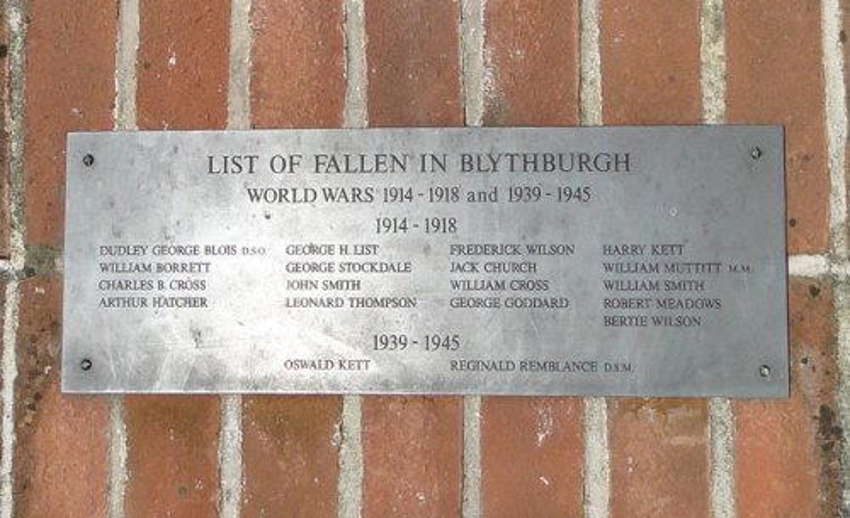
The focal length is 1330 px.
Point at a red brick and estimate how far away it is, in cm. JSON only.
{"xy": [172, 456], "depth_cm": 84.5}
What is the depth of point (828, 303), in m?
0.827
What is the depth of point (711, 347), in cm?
82.5
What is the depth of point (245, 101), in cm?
85.6
